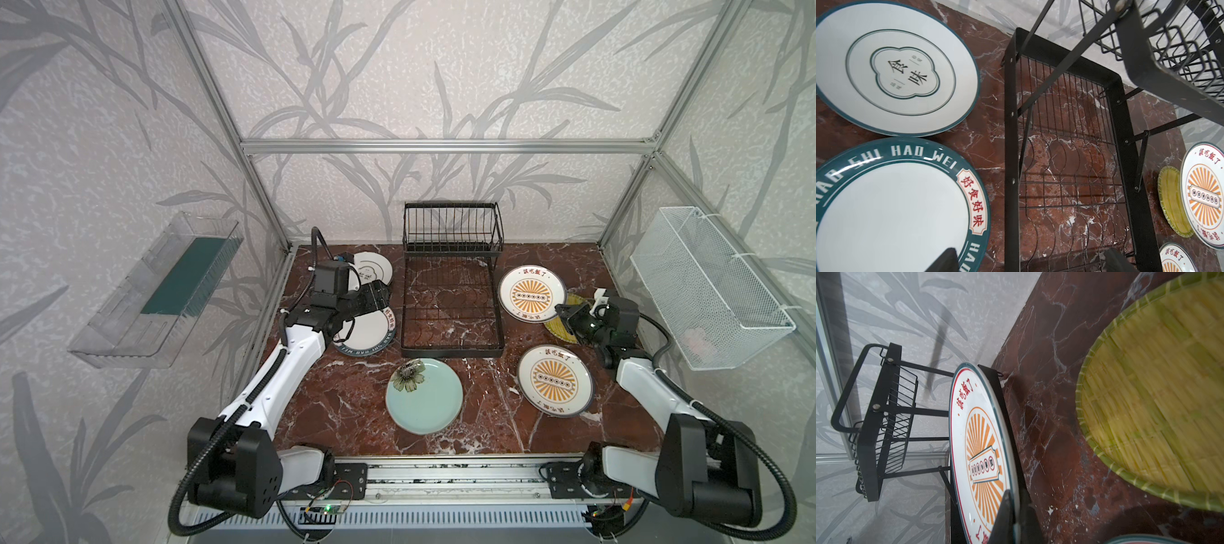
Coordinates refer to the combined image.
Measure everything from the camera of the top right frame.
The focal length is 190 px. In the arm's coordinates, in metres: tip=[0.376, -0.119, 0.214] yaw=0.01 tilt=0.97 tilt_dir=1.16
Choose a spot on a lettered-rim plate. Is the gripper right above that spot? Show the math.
Lettered-rim plate: at (890, 217)
Going straight down, the gripper lands at: (959, 243)
Gap right in the image ≈ -0.082 m
Gap up in the image ≈ 0.028 m
Image right, in the arm's axes = (cos(yaw), sin(yaw)) = (cos(0.01), sin(0.01)) = (1.000, 0.010)
Image up, in the arm's axes = (-sin(yaw), cos(yaw)) = (-0.010, 1.000)
Move = gap right × image right + gap up × image up = -0.082 × (1.000, 0.010) + 0.028 × (-0.010, 1.000) = (-0.082, 0.027) m
Target = tip + move = (0.376, -0.119) + (-0.082, 0.027) = (0.294, -0.092) m
Length of the move = √((-0.082)² + 0.027²) = 0.086 m
Lined up (within 0.02 m)? 0.086 ≥ 0.02, so no
